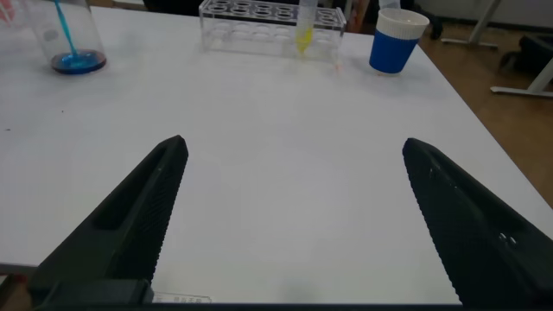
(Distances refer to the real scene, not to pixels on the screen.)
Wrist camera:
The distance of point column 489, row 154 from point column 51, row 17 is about 58.6 cm.
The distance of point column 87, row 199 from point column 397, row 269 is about 28.3 cm.
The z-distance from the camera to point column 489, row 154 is 35.5 cm.
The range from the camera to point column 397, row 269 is 23.4 cm.
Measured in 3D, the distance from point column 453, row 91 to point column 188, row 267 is 48.2 cm.
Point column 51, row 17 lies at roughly 35.4 cm from the camera.
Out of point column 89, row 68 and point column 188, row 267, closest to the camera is point column 188, row 267.
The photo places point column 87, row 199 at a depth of 25.8 cm.
